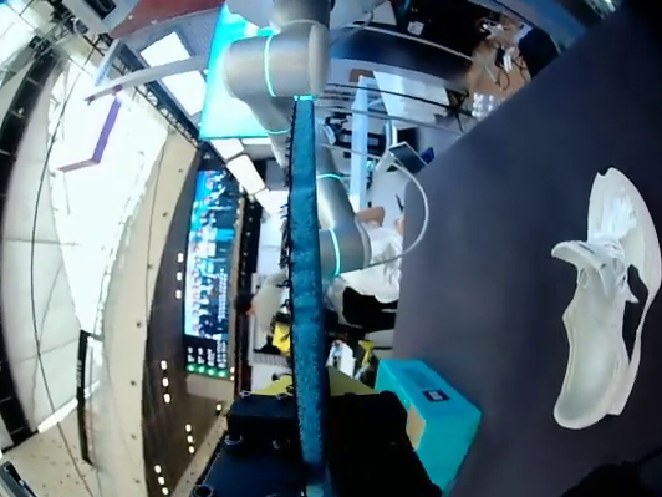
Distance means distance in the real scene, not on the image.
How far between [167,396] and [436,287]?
6.814 meters

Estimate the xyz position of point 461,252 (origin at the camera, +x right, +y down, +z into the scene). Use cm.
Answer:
(33.3, 0.5, 61.7)

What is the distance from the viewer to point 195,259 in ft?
19.433

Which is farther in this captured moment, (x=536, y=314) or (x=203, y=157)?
(x=203, y=157)

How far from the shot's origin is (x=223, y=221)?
607.7 cm

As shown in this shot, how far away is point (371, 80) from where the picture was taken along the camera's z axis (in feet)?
7.158

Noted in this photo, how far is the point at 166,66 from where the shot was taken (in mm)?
1426

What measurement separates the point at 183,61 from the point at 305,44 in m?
1.967

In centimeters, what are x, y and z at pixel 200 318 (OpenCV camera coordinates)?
(-330.9, 174.6, 595.9)

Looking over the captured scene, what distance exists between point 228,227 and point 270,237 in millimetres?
1108

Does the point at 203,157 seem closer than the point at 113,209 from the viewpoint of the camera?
No

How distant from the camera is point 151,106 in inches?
151.26

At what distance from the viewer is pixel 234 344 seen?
20.483 feet

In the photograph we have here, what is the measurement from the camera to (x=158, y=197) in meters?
4.783

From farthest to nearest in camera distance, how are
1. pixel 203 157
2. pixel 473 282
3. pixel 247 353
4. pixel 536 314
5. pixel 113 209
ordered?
pixel 247 353
pixel 203 157
pixel 113 209
pixel 473 282
pixel 536 314

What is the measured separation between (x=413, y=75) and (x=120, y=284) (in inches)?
219.15

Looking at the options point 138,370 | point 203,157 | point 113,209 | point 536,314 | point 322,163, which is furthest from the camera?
point 203,157

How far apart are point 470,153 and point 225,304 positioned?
21.324 ft

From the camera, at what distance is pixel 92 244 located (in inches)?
125.34

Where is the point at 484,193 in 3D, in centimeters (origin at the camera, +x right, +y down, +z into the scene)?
(35.2, -13.0, 52.1)

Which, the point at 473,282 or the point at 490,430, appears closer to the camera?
the point at 490,430

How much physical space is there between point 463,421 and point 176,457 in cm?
781.9

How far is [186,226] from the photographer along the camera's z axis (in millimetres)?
5827
